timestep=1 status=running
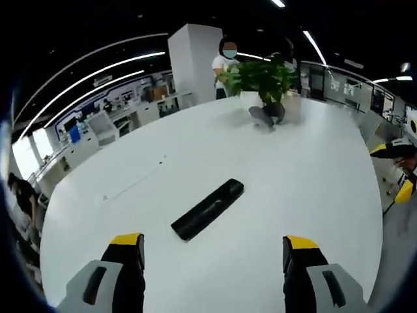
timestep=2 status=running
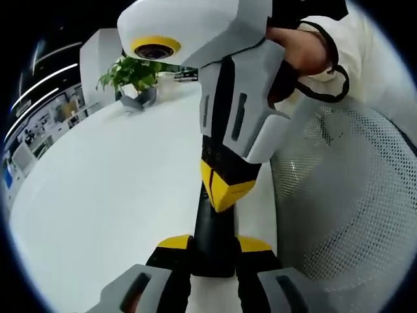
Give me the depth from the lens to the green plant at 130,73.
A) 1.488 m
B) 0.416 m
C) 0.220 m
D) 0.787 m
B

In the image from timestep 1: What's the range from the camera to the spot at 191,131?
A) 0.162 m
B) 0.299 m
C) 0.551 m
C

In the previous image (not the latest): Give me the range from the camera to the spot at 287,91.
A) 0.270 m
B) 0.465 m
B

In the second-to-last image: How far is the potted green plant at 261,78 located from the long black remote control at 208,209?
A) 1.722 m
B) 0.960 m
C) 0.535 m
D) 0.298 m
C

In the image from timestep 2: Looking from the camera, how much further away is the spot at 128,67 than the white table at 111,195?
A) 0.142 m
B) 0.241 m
B

